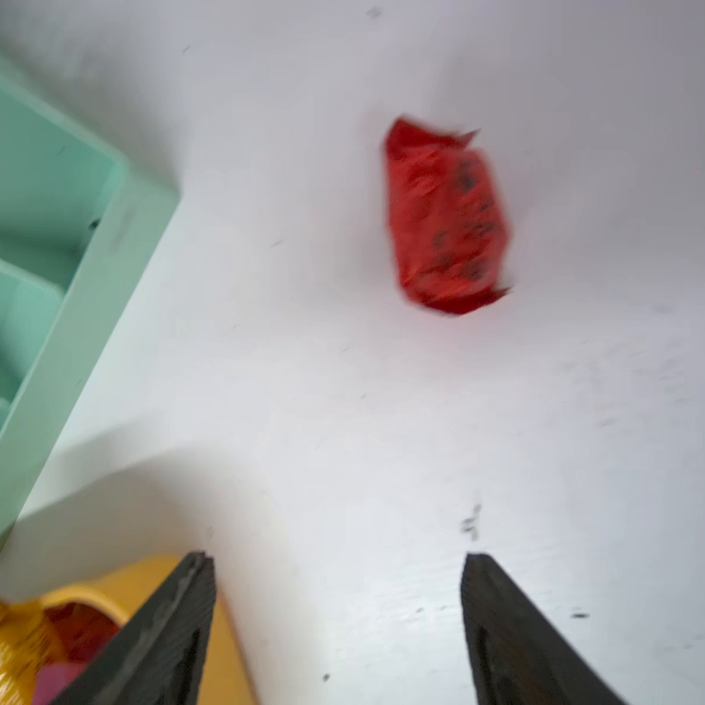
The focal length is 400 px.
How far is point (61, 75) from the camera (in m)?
0.29
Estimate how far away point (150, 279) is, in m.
0.26
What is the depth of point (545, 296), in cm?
18.7
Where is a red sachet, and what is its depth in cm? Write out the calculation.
Location: (446, 211)
Edge pixels: (389, 223), (500, 204)
Size in pixels = √((500 - 389)² + (223 - 204)²) = 113 px
Actual size ≈ 4.7 cm
Distance = focal length · actual size / size in pixels = 400 · 4.7 / 113 = 16.6 cm
